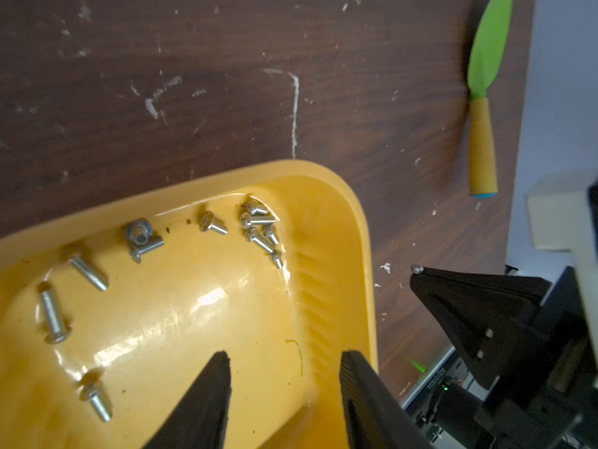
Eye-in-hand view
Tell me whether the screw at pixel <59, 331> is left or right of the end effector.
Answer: Left.
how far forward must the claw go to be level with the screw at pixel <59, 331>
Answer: 20 mm.
